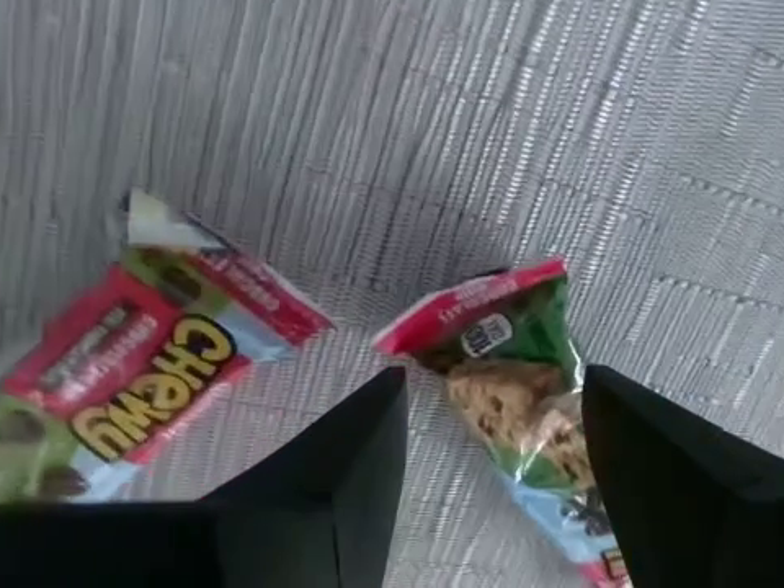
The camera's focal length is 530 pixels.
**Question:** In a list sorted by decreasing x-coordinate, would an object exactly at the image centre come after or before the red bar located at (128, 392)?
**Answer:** Before.

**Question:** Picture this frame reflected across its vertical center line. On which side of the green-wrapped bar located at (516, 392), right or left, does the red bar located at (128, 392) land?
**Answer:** Right.

